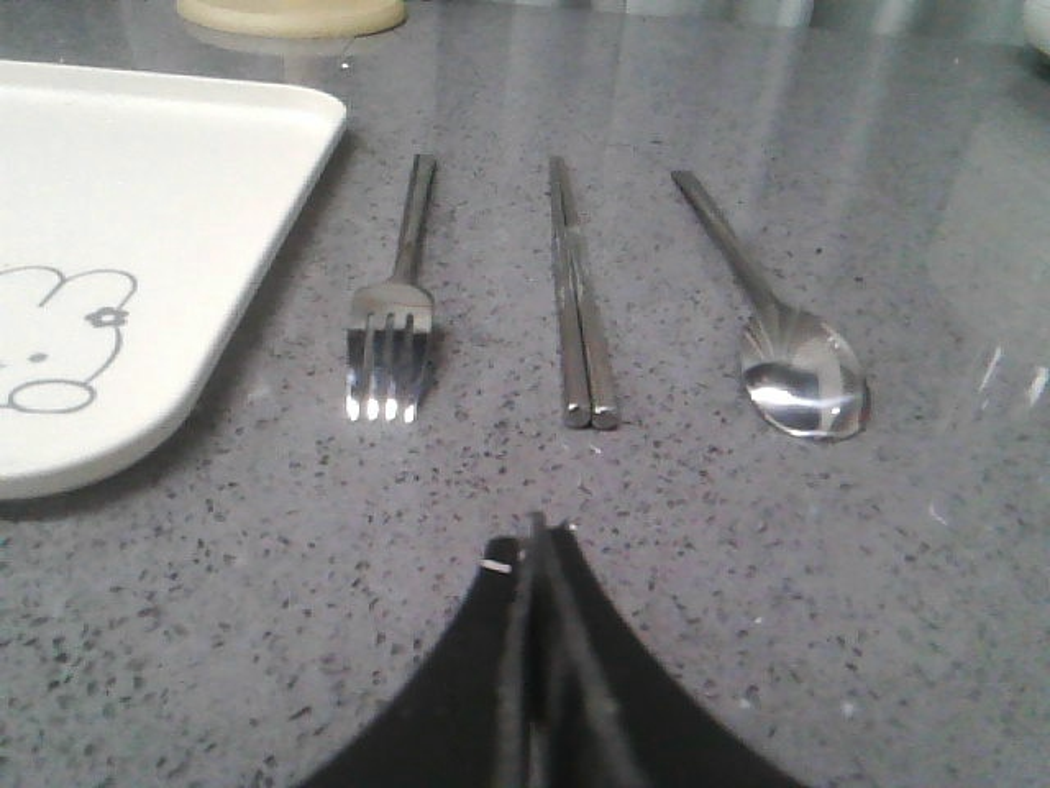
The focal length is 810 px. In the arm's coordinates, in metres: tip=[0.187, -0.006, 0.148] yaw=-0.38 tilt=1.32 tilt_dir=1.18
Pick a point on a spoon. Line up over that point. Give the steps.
Spoon: at (780, 329)
Going straight down, the gripper lands at: (532, 765)
Error right in the image ≈ 0.081 m
Error up in the image ≈ 0.147 m
Image right, in the arm's axes = (cos(yaw), sin(yaw)) = (cos(-0.38), sin(-0.38)) = (0.929, -0.371)
Image up, in the arm's axes = (-sin(yaw), cos(yaw)) = (0.371, 0.929)
Move = error right × image right + error up × image up = 0.081 × (0.929, -0.371) + 0.147 × (0.371, 0.929) = (0.130, 0.107) m
Target = tip + move = (0.187, -0.006) + (0.130, 0.107) = (0.317, 0.101) m
Distance to move = √(0.130² + 0.107²) = 0.168 m
Lined up before moving (within 0.02 m)? 0.168 ≥ 0.02, so no
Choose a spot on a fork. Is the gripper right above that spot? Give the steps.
Fork: at (396, 314)
Going straight down, the gripper lands at: (532, 765)
Error right in the image ≈ -0.038 m
Error up in the image ≈ 0.120 m
Image right, in the arm's axes = (cos(yaw), sin(yaw)) = (cos(-0.38), sin(-0.38)) = (0.929, -0.371)
Image up, in the arm's axes = (-sin(yaw), cos(yaw)) = (0.371, 0.929)
Move = error right × image right + error up × image up = -0.038 × (0.929, -0.371) + 0.120 × (0.371, 0.929) = (0.009, 0.126) m
Target = tip + move = (0.187, -0.006) + (0.009, 0.126) = (0.196, 0.120) m
Distance to move = √(0.009² + 0.126²) = 0.126 m
Lined up (within 0.02 m)? 0.126 ≥ 0.02, so no
